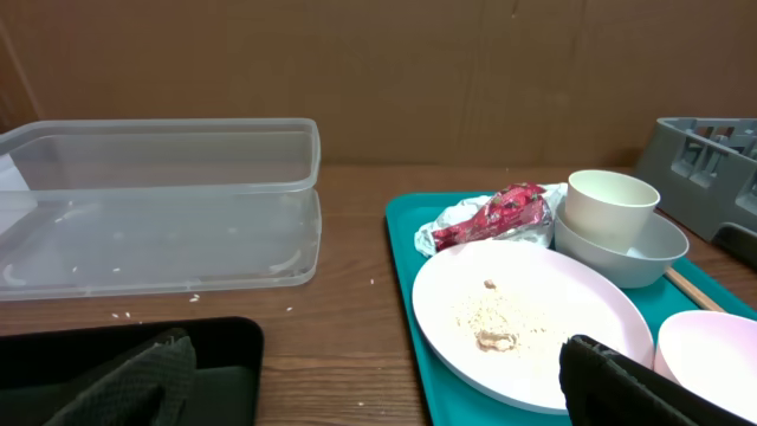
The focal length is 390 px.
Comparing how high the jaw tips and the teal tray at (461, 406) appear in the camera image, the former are higher.
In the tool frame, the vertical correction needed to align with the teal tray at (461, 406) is 0.162 m down.
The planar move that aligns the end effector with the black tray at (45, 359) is 0.222 m to the left and 0.126 m down.
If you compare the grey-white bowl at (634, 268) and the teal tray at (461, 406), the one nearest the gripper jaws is the teal tray.
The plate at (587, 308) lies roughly 0.306 m from the fingertips.
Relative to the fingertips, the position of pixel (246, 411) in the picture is lower.
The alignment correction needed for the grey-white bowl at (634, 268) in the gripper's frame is 0.235 m to the right and 0.126 m down.
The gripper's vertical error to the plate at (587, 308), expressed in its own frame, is 0.150 m down.
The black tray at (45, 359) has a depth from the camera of 0.253 m.
